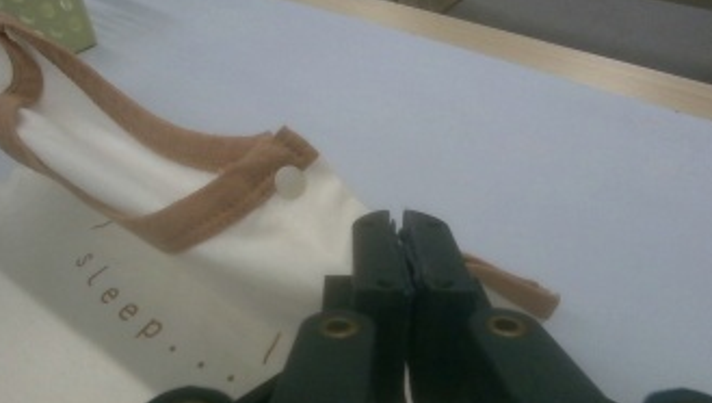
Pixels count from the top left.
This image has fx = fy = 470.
<question>Does the surface at [245, 7] sit beyond the 800 millimeters mark from the camera? (Y/N)</question>
<answer>N</answer>
<question>Does the surface at [488, 202] sit beyond the 600 millimeters mark from the camera? (Y/N)</question>
<answer>N</answer>
<question>Does the surface at [11, 237] sit beyond the 400 millimeters mark from the camera? (Y/N)</question>
<answer>N</answer>
<question>Does the surface at [626, 46] sit beyond the 4000 millimeters mark from the camera? (Y/N)</question>
<answer>N</answer>
<question>Does the surface at [107, 40] sit beyond the 200 millimeters mark from the camera? (Y/N)</question>
<answer>Y</answer>
<question>Does the surface at [637, 14] sit beyond the 1200 millimeters mark from the camera? (Y/N)</question>
<answer>Y</answer>
